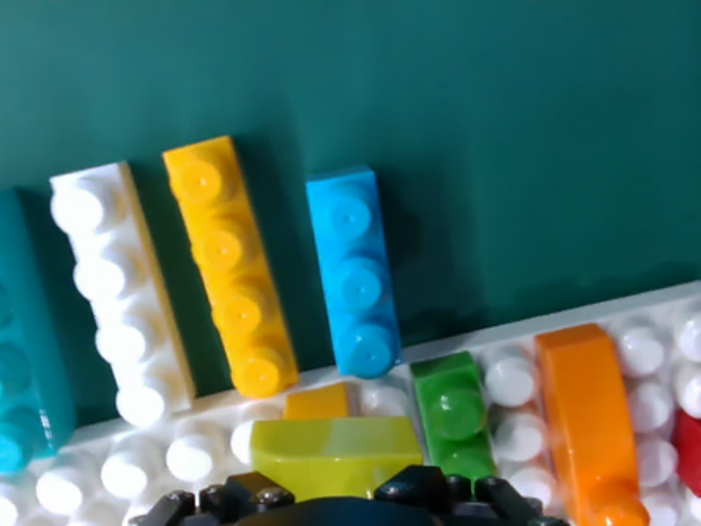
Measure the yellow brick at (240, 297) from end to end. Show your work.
Actual size: about 12.2 cm
Edges: (195, 144), (270, 395)
Size in the image = sqrt((270 - 195)^2 + (395 - 144)^2) = 262 px
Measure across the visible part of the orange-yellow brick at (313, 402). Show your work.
Actual size: about 3.2 cm
Edges: (286, 405), (349, 399)
Size in the image = sqrt((349 - 286)^2 + (405 - 399)^2) = 63 px
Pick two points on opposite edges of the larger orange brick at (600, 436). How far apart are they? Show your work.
Actual size: about 3.7 cm
Edges: (554, 445), (633, 431)
Size in the image = sqrt((633 - 554)^2 + (445 - 431)^2) = 80 px
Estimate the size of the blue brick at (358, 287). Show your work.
Actual size: about 9.3 cm
Edges: (339, 172), (373, 377)
Size in the image = sqrt((373 - 339)^2 + (377 - 172)^2) = 208 px
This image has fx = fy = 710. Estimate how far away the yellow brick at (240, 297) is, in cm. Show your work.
Depth = focal length * actual size / size in the image = 710 * 12.2 / 262 = 33.1 cm
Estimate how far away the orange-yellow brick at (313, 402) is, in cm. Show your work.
Depth = focal length * actual size / size in the image = 710 * 3.2 / 63 = 36.1 cm
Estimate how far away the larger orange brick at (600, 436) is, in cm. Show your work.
Depth = focal length * actual size / size in the image = 710 * 3.7 / 80 = 32.8 cm
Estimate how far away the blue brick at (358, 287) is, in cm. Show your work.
Depth = focal length * actual size / size in the image = 710 * 9.3 / 208 = 31.7 cm
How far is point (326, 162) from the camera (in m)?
0.355
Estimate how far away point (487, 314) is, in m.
0.381
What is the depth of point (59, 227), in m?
0.355
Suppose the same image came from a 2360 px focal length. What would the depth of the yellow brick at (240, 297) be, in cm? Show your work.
Depth = focal length * actual size / size in the image = 2360 * 12.2 / 262 = 109.9 cm
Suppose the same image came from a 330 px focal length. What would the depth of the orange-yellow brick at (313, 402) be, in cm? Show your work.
Depth = focal length * actual size / size in the image = 330 * 3.2 / 63 = 16.8 cm
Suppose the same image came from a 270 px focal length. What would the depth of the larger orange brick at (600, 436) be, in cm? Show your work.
Depth = focal length * actual size / size in the image = 270 * 3.7 / 80 = 12.5 cm
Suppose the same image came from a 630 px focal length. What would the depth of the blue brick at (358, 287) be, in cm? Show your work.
Depth = focal length * actual size / size in the image = 630 * 9.3 / 208 = 28.2 cm
